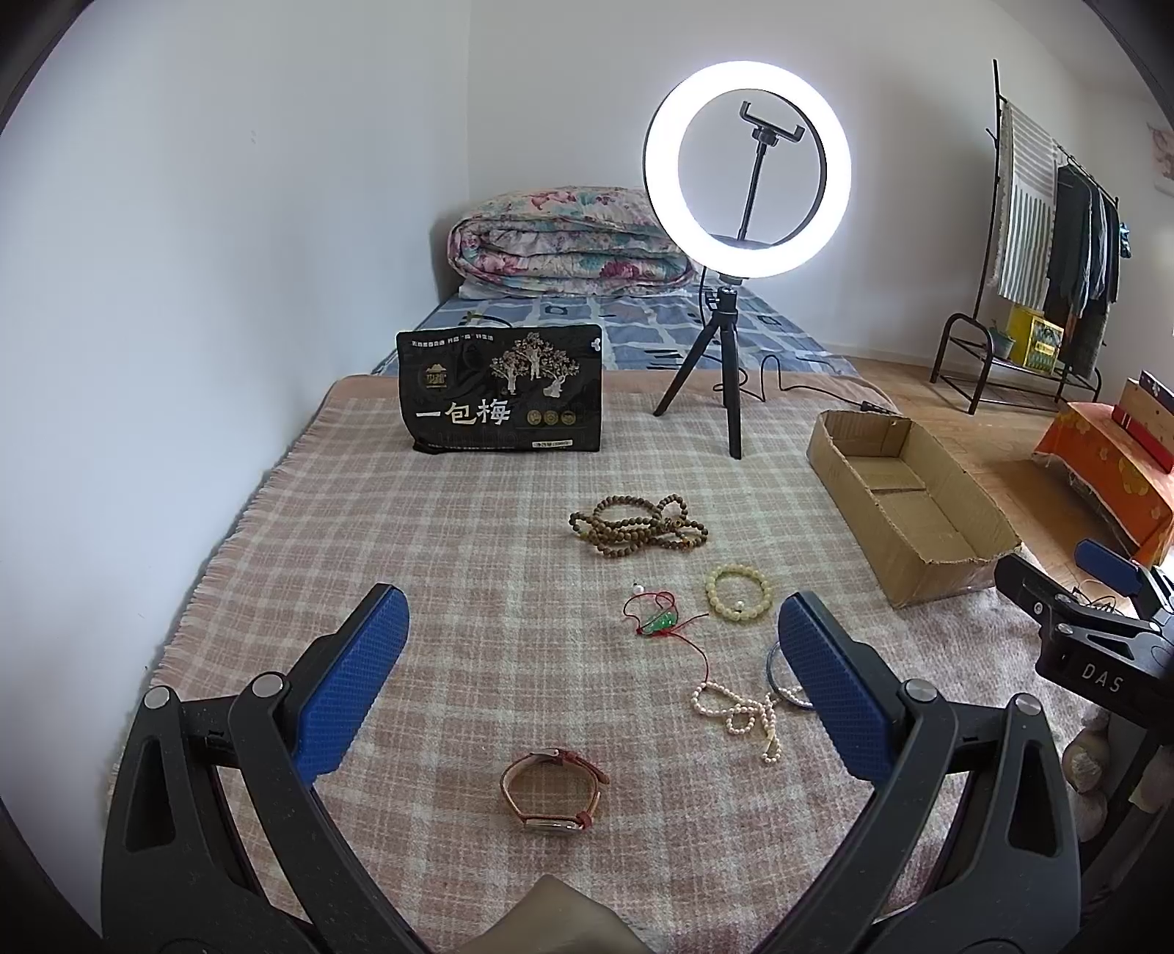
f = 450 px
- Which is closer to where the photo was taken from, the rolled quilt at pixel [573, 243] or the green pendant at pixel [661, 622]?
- I'd say the green pendant.
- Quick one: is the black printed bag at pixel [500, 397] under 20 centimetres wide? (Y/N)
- Y
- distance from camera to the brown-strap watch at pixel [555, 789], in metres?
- The camera is 0.224 metres from the brown-strap watch at pixel [555, 789].
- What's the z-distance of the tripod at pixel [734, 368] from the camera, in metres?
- That's 0.520 metres.
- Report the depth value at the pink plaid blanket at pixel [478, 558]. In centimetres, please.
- About 38.3 centimetres.
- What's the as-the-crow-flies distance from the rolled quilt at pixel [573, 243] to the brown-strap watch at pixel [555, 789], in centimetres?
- Around 124.2 centimetres.
